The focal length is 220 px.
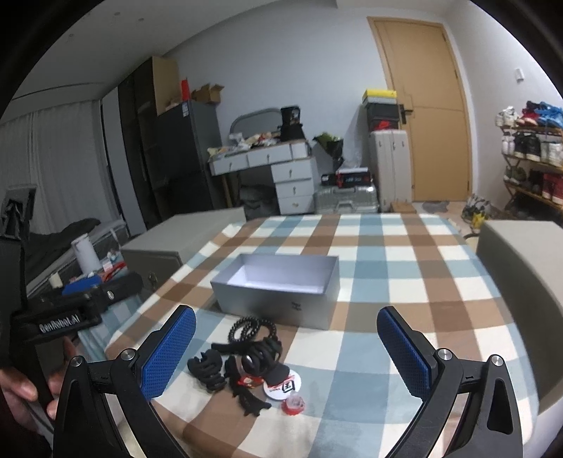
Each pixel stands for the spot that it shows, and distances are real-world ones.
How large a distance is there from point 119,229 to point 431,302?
6.525 feet

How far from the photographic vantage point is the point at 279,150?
5.546 ft

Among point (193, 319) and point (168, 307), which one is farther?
point (168, 307)

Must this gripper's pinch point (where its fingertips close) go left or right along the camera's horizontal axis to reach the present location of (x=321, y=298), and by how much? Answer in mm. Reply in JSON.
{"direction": "right", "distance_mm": 39}

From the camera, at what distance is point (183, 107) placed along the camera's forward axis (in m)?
1.638

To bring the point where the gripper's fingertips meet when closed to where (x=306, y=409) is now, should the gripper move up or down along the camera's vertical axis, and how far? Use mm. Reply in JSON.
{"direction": "down", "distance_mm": 132}

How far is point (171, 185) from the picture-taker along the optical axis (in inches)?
83.23

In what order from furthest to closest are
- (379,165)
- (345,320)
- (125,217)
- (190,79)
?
(125,217) > (190,79) > (379,165) > (345,320)

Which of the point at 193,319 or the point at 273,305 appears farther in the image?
the point at 273,305

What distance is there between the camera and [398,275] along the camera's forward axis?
347mm

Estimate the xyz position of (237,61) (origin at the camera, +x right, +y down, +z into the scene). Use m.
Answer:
(-0.558, -2.034, 1.741)

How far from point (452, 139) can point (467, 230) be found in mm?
1088

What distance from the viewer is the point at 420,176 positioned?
6.135ft

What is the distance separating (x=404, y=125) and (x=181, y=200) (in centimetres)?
247.2

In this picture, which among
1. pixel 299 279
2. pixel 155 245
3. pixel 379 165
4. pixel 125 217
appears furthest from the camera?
pixel 125 217

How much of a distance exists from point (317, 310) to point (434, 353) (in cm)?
20.6

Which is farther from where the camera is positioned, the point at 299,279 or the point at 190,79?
the point at 190,79

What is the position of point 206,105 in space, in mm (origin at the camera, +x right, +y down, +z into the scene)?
(-877, -1502, 1883)

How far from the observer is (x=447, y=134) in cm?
156.5

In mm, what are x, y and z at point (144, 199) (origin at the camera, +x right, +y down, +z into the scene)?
(-1891, -581, 2374)

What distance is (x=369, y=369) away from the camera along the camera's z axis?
20.4 centimetres

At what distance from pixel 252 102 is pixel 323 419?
2.488m

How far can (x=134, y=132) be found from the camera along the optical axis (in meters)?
1.961

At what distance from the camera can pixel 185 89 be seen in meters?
1.799

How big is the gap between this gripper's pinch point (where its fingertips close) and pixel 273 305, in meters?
0.168

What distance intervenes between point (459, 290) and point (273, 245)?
0.440m

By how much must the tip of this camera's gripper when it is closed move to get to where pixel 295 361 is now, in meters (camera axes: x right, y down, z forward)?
(0.009, 0.107, 0.107)
